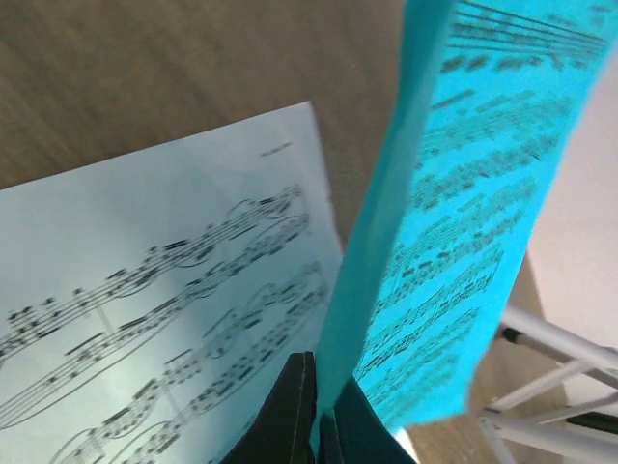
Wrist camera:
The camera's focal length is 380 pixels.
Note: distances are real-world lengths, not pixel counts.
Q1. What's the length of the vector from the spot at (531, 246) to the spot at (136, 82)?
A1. roughly 66.5 centimeters

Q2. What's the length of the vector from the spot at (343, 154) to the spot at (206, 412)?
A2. roughly 16.8 centimeters

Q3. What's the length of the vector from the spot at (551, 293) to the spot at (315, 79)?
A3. roughly 66.4 centimeters

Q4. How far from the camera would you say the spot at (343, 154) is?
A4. I'd say 24.7 centimeters.

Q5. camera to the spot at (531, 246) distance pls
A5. Roughly 63.9 centimeters.

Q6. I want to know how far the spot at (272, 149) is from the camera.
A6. Estimated at 20.0 centimeters.

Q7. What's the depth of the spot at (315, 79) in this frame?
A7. Roughly 22.9 centimeters from the viewpoint.

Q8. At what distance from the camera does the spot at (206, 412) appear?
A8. About 16.3 centimeters.

